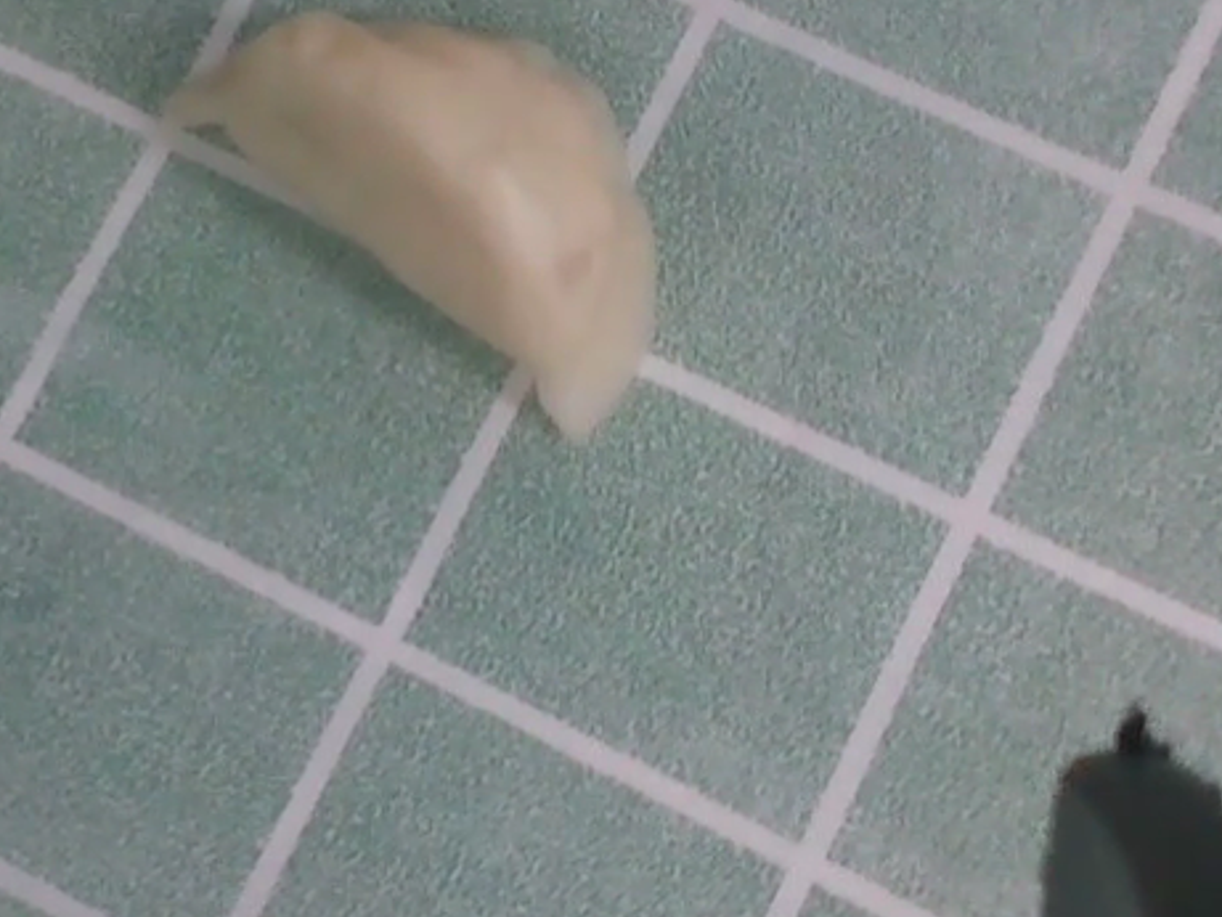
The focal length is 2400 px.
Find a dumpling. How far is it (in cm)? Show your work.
Pixel: (420, 125)
Edge pixels: (278, 21), (651, 319)
Apparent span = sqrt((651 - 278)^2 + (319 - 21)^2) = 477 px
Physical span: about 5.0 cm
Depth = focal length * physical span / apparent span = 2400 * 5.0 / 477 = 25.2 cm
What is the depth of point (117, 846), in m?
0.25
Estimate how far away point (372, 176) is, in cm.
24.4
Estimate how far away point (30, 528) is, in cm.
26.1
